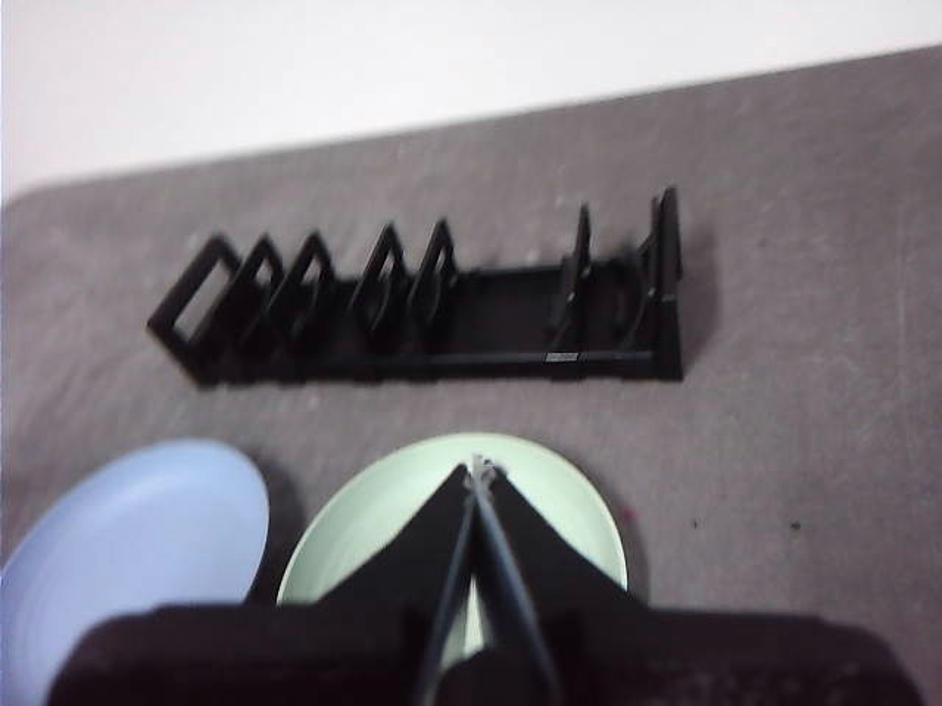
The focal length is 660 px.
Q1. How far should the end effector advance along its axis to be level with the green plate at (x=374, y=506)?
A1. 10.0 inches

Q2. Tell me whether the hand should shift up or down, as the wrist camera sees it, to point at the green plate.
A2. Down

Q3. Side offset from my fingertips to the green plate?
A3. Left by 2.8 inches

